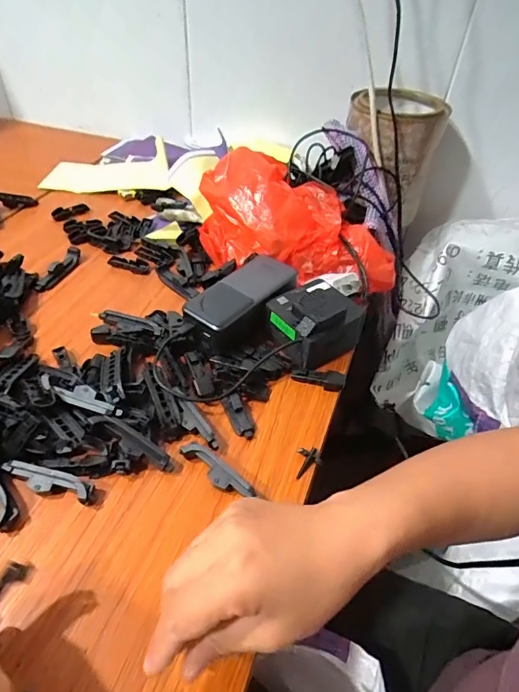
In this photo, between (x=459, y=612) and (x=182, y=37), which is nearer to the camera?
(x=459, y=612)

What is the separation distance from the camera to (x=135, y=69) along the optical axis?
764 millimetres

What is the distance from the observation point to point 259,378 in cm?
42.1

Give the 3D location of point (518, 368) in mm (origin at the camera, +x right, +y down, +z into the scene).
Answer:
(251, 22, 429)

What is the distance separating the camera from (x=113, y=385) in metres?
0.37

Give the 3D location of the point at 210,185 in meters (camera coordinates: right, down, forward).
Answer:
(-0.059, -0.193, 0.533)

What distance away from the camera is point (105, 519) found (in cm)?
32.3

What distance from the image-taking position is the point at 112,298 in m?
0.51

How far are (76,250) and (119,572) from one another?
1.271 feet

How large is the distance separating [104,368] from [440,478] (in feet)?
0.95

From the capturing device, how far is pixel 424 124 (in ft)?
1.83

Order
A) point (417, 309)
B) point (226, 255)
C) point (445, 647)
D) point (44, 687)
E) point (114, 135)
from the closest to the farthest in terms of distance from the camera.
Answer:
point (44, 687)
point (445, 647)
point (226, 255)
point (417, 309)
point (114, 135)

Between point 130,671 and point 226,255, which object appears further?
point 226,255

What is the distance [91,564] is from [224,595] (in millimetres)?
143

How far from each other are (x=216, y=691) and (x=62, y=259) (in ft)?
1.53

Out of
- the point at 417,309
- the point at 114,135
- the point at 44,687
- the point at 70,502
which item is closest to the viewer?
the point at 44,687

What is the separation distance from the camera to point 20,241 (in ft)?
1.94

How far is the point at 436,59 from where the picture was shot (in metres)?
0.65

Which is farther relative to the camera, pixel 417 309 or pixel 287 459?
pixel 417 309

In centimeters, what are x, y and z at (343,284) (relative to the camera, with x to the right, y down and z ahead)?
(9.0, -6.5, 47.3)

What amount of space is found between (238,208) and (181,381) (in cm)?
22.7

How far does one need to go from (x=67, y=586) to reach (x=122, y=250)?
1.327 ft

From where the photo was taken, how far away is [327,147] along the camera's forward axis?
2.021ft
